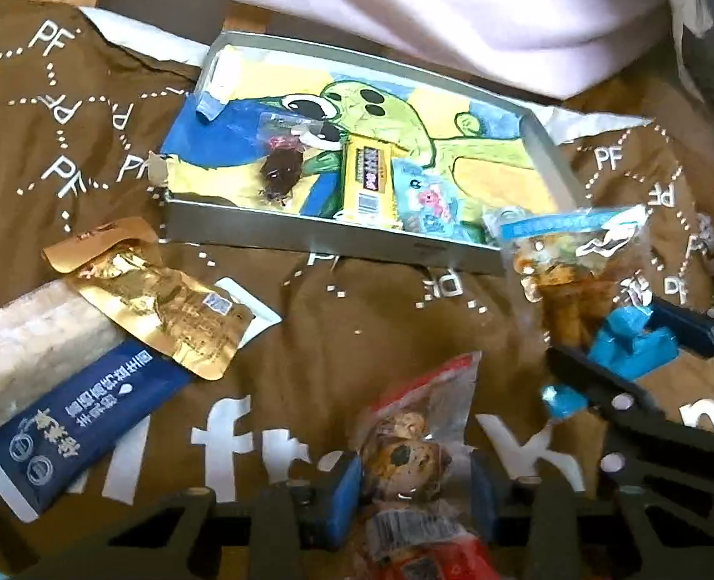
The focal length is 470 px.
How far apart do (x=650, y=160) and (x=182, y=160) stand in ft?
1.479

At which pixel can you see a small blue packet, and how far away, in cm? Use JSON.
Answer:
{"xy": [429, 200], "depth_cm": 33.5}

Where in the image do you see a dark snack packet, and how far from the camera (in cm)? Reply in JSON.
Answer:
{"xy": [284, 166], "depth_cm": 32.7}

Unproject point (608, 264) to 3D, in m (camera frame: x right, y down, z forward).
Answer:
(0.112, -0.014, 0.188)

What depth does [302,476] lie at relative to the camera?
18.6 cm

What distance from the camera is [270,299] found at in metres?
0.269

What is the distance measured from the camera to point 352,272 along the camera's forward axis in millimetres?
305

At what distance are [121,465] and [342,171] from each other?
256 mm

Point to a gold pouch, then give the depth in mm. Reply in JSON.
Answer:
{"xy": [160, 297], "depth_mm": 204}

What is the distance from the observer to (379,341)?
0.279 meters

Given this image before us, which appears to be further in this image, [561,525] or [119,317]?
[119,317]

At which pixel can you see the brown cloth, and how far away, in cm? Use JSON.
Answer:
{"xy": [348, 316], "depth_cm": 28.3}

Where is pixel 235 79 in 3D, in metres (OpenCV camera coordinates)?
(-0.116, -0.196, 0.390)

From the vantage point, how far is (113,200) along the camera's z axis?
282mm

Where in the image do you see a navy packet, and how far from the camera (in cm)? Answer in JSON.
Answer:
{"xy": [79, 416], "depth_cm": 16.2}

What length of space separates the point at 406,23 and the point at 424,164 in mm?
173

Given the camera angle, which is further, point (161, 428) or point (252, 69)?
point (252, 69)

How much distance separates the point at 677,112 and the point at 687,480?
0.638m

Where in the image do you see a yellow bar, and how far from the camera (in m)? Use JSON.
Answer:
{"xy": [370, 181], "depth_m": 0.337}

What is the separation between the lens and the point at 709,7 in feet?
1.172

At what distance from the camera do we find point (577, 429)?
0.758 feet

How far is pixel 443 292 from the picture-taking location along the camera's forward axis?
317mm
